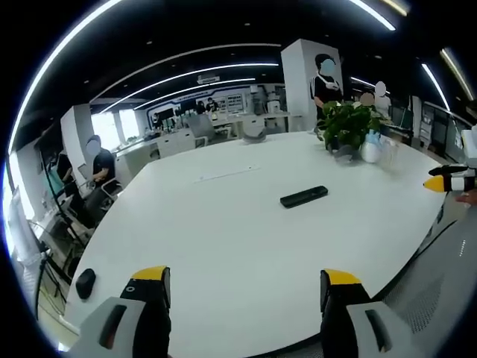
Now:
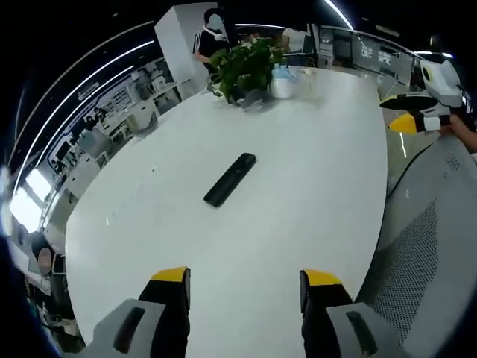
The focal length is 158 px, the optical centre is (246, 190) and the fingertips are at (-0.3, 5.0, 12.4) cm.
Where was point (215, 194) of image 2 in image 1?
[289, 199]
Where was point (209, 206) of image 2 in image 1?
[281, 205]
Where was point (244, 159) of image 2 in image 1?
[320, 189]
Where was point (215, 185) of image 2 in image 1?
[292, 195]
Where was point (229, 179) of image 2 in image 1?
[303, 195]
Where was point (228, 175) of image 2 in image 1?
[303, 193]
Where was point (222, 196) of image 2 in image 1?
[294, 203]
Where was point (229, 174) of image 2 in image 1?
[305, 193]
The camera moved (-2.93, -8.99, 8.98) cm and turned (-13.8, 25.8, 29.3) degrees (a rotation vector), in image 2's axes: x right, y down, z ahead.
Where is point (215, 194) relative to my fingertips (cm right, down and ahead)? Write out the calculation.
Same point in image 1: (289, 199)
Lens distortion: small
With the camera's turn undone = (289, 199) rotated by (13.8, -25.8, -29.3) degrees = (208, 158)
Disparity in y = 158 - 194 = -36 px
Pixels from centre = 158 - 190 = -32 px
Depth = (focal length × move down - pixels from centre × move ahead) / disparity = (158 × (-8.99) - (-32) × 8.98) / (-36) = (-1420.42 - (-287.36)) / (-36) = -1133.06 / (-36) = 31.5 cm
Right of the camera ≈ -6.3 cm
Down from the camera ≈ 0.7 cm
From the fingertips = (right, down, depth) - fingertips = (-6.3, 0.7, 31.5) - (-0.3, 5.0, 12.4) = (-6.0, -4.3, 19.1) cm
Would closing now pinch that exact spot? no
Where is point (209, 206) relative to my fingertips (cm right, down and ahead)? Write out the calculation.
Same point in image 1: (281, 205)
Lens distortion: small
With the camera's turn undone = (281, 205) rotated by (13.8, -25.8, -29.3) degrees = (204, 167)
Disparity in y = 167 - 206 = -39 px
Pixels from centre = 167 - 190 = -23 px
Depth = (focal length × move down - pixels from centre × move ahead) / disparity = (158 × (-8.99) - (-23) × 8.98) / (-39) = (-1420.42 - (-206.54)) / (-39) = -1213.88 / (-39) = 31.1 cm
Right of the camera ≈ -7.5 cm
Down from the camera ≈ 3.1 cm
From the fingertips = (right, down, depth) - fingertips = (-7.5, 3.1, 31.1) - (-0.3, 5.0, 12.4) = (-7.2, -1.9, 18.7) cm
Would closing now pinch that exact spot? no
